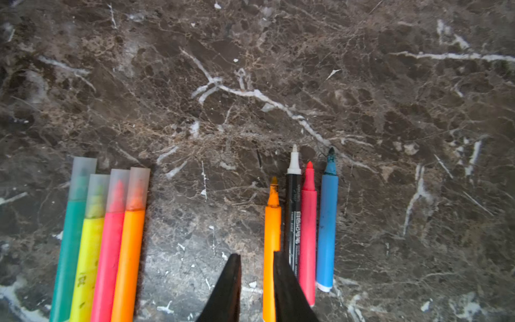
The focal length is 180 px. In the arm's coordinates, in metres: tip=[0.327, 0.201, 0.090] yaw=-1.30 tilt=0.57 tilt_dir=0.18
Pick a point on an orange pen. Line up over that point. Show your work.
Orange pen: pixel (124, 300)
Where the gripper would land: (252, 226)
Error right in the image ≈ -0.110 m
Error up in the image ≈ -0.055 m
Image right, in the arm's axes = (cos(yaw), sin(yaw)) = (cos(-1.30), sin(-1.30)) = (0.267, -0.964)
Image up, in the arm's axes = (-sin(yaw), cos(yaw)) = (0.964, 0.267)
Move = error right × image right + error up × image up = -0.110 × (0.267, -0.964) + (-0.055) × (0.964, 0.267) = (-0.082, 0.091) m
New position = tip + move = (0.327, 0.201) + (-0.082, 0.091) = (0.245, 0.292) m
Length of the move = √((-0.082)² + 0.091²) = 0.122 m
Lined up to begin with (within 0.02 m)? 0.122 ≥ 0.02, so no
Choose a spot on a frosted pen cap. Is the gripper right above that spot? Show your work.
Frosted pen cap: pixel (99, 180)
Where the gripper would land: (252, 226)
Error right in the image ≈ -0.136 m
Error up in the image ≈ 0.040 m
Image right, in the arm's axes = (cos(yaw), sin(yaw)) = (cos(-1.30), sin(-1.30)) = (0.267, -0.964)
Image up, in the arm's axes = (-sin(yaw), cos(yaw)) = (0.964, 0.267)
Move = error right × image right + error up × image up = -0.136 × (0.267, -0.964) + 0.040 × (0.964, 0.267) = (0.002, 0.142) m
New position = tip + move = (0.327, 0.201) + (0.002, 0.142) = (0.329, 0.343) m
Length of the move = √(0.002² + 0.142²) = 0.142 m
Lined up (within 0.02 m)? 0.142 ≥ 0.02, so no
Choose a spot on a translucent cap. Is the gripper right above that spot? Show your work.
Translucent cap: pixel (84, 164)
Where the gripper would land: (252, 226)
Error right in the image ≈ -0.151 m
Error up in the image ≈ 0.052 m
Image right, in the arm's axes = (cos(yaw), sin(yaw)) = (cos(-1.30), sin(-1.30)) = (0.267, -0.964)
Image up, in the arm's axes = (-sin(yaw), cos(yaw)) = (0.964, 0.267)
Move = error right × image right + error up × image up = -0.151 × (0.267, -0.964) + 0.052 × (0.964, 0.267) = (0.010, 0.159) m
New position = tip + move = (0.327, 0.201) + (0.010, 0.159) = (0.337, 0.360) m
Length of the move = √(0.010² + 0.159²) = 0.159 m
Lined up (within 0.02 m)? 0.159 ≥ 0.02, so no
